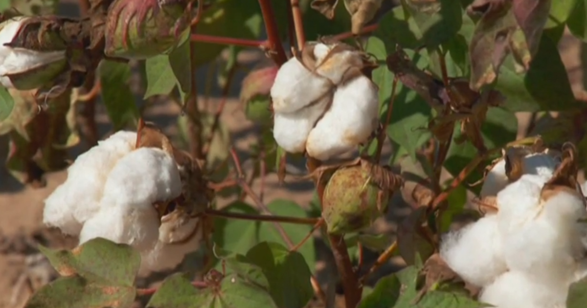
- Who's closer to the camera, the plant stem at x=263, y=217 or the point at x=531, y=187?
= point at x=531, y=187
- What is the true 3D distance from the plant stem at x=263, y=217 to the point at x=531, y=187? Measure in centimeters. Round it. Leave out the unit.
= 16
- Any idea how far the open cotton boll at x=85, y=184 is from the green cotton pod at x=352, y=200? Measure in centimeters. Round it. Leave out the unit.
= 12
